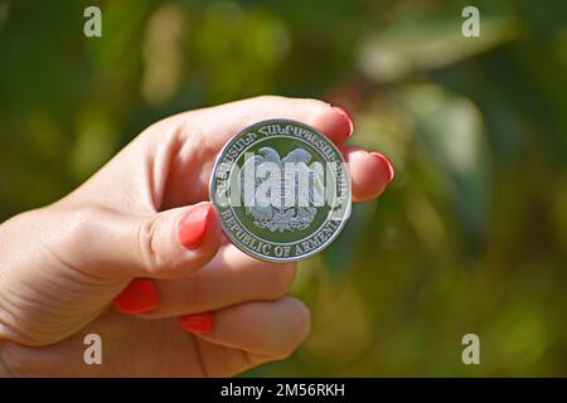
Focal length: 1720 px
spatial distance the coin seen at 281,190 to the coin rim seen at 228,232: 2.3 cm.
the coin rim grip opening: 3.9 cm.
the coin width across: 3.9 cm.
